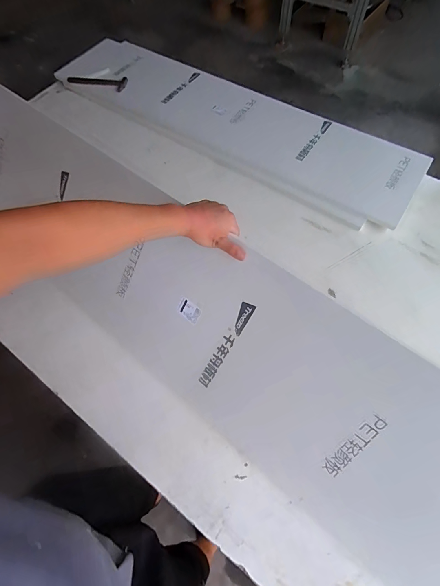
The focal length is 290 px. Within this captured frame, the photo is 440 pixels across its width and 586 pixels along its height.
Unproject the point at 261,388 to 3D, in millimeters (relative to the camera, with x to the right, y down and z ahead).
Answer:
(90, 210, 651)

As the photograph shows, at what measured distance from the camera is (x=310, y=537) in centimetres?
57.1

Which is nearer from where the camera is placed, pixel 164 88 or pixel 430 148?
pixel 164 88

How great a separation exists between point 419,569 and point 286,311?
1.698ft

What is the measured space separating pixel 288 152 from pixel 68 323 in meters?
0.81

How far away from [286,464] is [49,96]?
1515 mm

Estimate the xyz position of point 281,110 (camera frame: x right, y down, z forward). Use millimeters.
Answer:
(206, -618, 983)

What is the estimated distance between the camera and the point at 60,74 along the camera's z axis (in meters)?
1.20

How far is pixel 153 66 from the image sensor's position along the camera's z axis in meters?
1.13

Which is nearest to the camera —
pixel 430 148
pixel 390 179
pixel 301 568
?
pixel 301 568

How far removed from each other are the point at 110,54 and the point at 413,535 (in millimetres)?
1707

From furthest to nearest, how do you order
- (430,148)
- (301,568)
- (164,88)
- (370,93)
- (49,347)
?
(370,93), (430,148), (164,88), (49,347), (301,568)

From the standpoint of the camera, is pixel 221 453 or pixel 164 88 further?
pixel 164 88

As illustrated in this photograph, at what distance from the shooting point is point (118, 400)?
66.4 cm

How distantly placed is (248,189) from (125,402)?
696 mm

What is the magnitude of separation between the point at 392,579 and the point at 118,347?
2.255 feet

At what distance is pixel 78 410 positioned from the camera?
0.67 meters

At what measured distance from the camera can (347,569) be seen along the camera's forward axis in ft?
1.81

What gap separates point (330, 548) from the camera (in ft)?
1.85

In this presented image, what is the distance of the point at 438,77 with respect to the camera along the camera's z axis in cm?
199.7

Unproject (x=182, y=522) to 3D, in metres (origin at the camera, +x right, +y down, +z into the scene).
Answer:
(-0.153, 0.921, 1.198)

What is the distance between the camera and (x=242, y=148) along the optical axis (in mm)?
958

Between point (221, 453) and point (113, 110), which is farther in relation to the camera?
point (113, 110)
